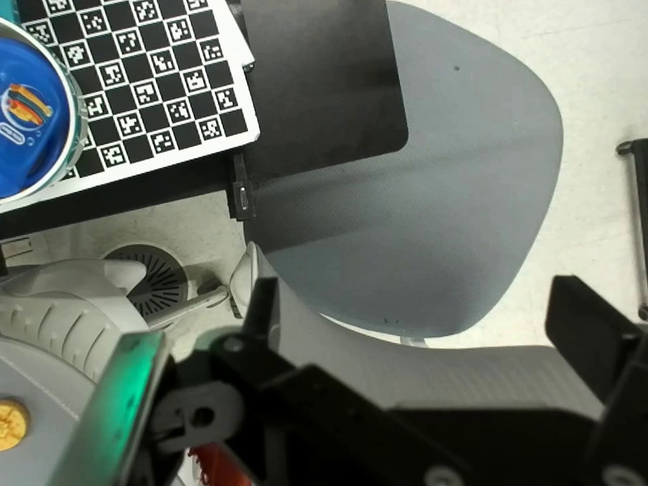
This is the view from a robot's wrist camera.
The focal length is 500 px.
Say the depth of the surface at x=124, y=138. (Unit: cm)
39.3 cm, roughly.
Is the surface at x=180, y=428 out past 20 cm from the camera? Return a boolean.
False
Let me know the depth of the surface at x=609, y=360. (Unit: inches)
Close to 5.2 in.
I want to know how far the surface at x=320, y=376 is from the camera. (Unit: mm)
Somewhere near 98 mm.
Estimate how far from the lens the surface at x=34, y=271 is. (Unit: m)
Maybe 0.640 m.
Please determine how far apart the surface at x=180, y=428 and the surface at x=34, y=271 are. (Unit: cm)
Approximately 65.1 cm.
